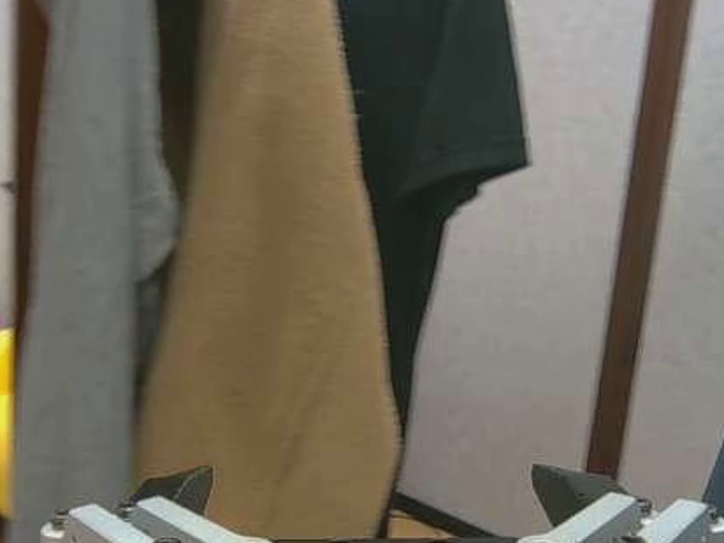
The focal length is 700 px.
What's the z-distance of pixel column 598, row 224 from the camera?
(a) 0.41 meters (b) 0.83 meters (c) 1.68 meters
(c) 1.68 meters
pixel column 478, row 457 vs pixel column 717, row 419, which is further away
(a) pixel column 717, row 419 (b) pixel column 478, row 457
(b) pixel column 478, row 457
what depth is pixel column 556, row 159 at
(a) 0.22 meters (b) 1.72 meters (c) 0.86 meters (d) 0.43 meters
(b) 1.72 meters
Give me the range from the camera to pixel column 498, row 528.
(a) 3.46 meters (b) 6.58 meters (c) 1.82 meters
(c) 1.82 meters
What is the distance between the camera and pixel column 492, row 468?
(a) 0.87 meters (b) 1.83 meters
(b) 1.83 meters
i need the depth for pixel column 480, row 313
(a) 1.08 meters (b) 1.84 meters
(b) 1.84 meters
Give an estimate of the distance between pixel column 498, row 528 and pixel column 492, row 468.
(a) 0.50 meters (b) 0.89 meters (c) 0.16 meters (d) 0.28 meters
(c) 0.16 meters
